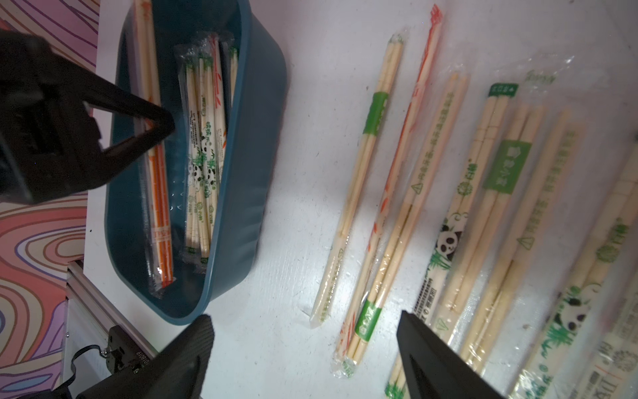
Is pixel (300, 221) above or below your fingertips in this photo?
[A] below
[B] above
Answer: [B]
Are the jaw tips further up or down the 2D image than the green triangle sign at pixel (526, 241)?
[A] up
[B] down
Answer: [B]
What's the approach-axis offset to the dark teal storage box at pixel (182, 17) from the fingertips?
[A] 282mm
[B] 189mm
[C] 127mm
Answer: [B]
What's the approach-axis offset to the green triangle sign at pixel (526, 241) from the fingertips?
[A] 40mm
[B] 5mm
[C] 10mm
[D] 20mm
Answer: [A]
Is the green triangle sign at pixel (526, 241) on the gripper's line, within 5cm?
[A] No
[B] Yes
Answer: [A]
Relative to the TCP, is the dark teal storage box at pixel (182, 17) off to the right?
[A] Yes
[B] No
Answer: [B]
